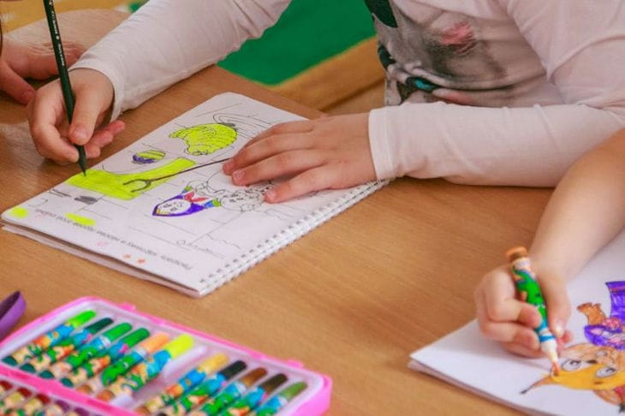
Which is nearer to us in this shot, the point at (x=139, y=215) or the point at (x=417, y=42)? -> point at (x=139, y=215)
distance camera the crayon at (x=533, y=300)
Answer in feet. Digits only. -> 3.8
How far back from the lens is the point at (x=145, y=273) (feet)? Digits only. -> 4.1
